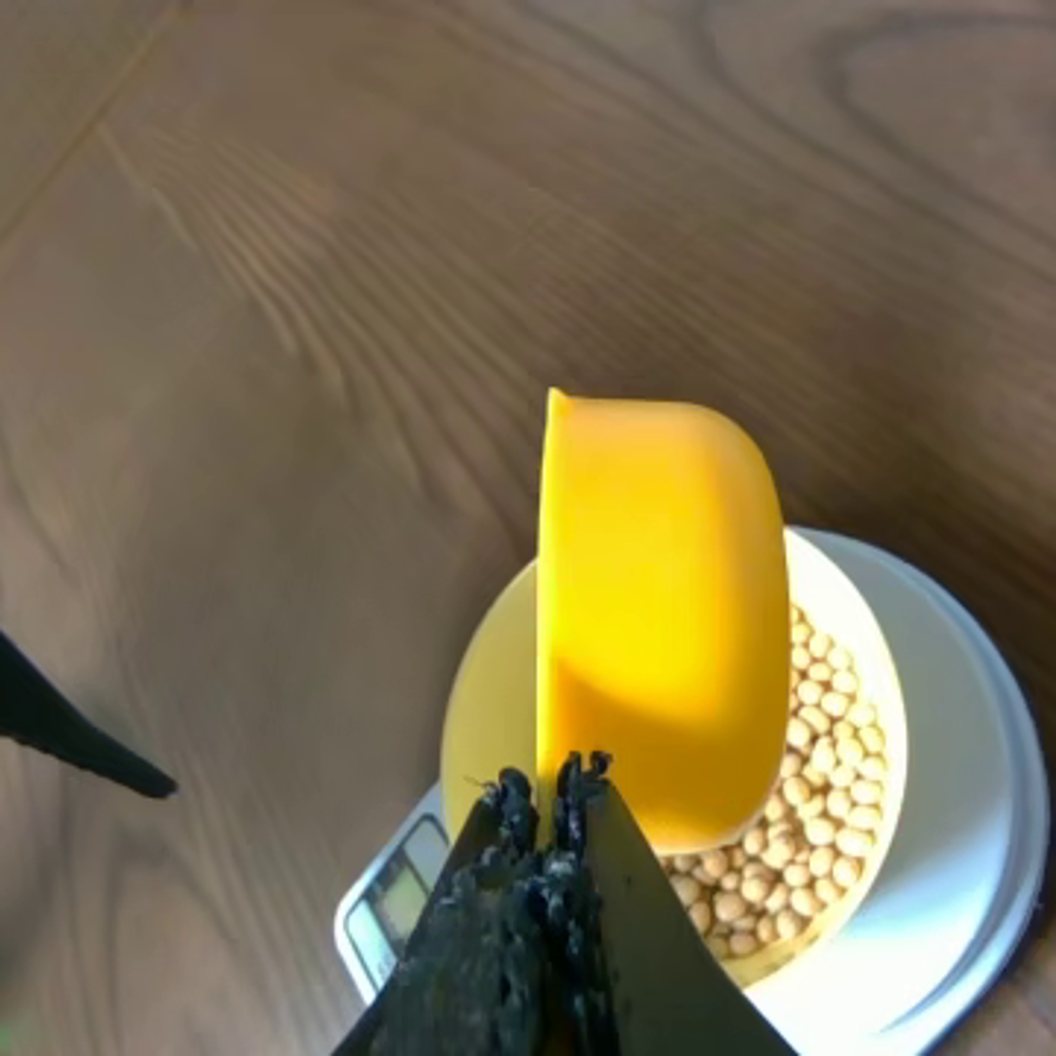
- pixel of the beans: (822, 790)
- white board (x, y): not in the image
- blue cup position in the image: not in view
